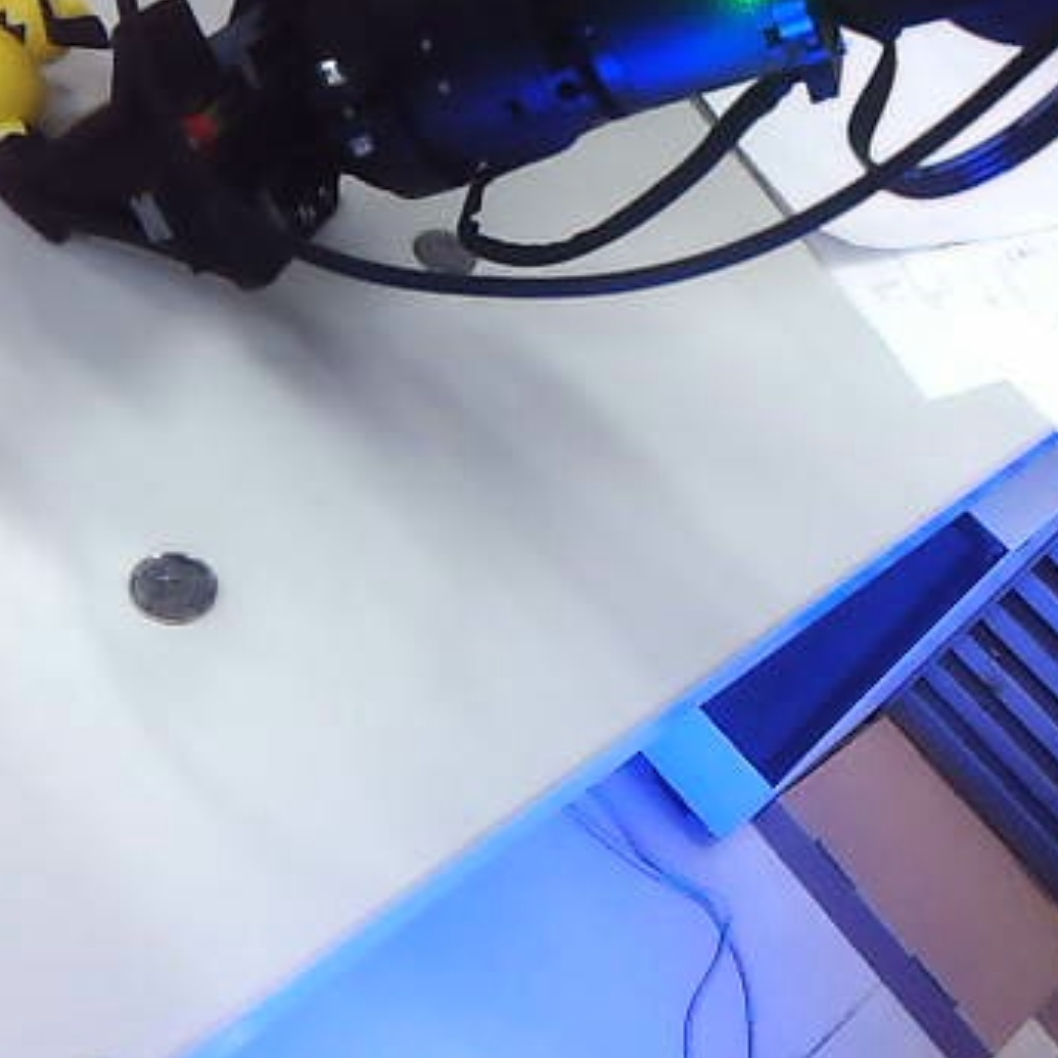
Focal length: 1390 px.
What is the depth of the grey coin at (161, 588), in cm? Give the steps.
Actual size ≈ 1.9 cm
Edges: (130, 588), (219, 588)
Size in pixels = 219 - 130 = 89 px
Distance from the camera = focal length × actual size / size in pixels = 1390 × 1.9 / 89 = 29.7 cm
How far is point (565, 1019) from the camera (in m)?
1.122
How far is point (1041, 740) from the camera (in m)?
1.280
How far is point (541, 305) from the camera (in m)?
0.409
